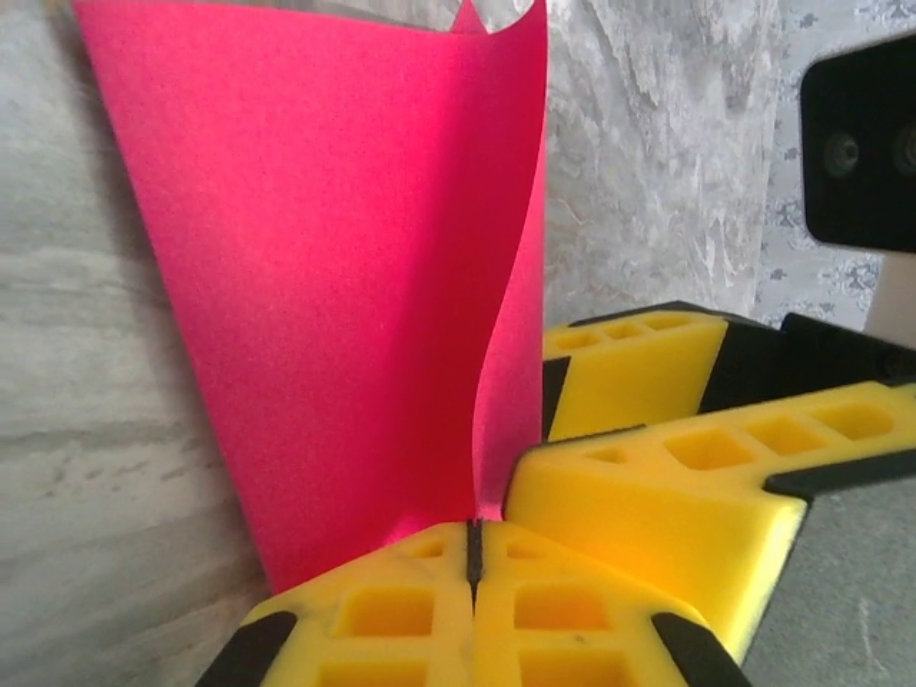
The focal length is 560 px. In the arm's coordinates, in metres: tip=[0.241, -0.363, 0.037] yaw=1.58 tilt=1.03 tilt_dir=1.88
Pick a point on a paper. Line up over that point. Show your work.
Paper: pixel (338, 172)
Going straight down, the gripper lands at: (472, 555)
Gap right in the picture ~ -0.008 m
Gap up in the picture ~ 0.062 m
Picture right, in the arm's axes = (cos(yaw), sin(yaw)) = (cos(1.58), sin(1.58)) = (-0.009, 1.000)
Picture up, in the arm's axes = (-sin(yaw), cos(yaw)) = (-1.000, -0.009)
Move = gap right * picture right + gap up * picture up = -0.008 * (-0.009, 1.000) + 0.062 * (-1.000, -0.009) = (-0.062, -0.009) m
Goal = tip + move = (0.241, -0.363) + (-0.062, -0.009) = (0.179, -0.372) m
Distance to move = sqrt((-0.062)**2 + (-0.009)**2) = 0.063 m
Lined up to begin with (within 0.02 m)? 0.063 >= 0.02, so no
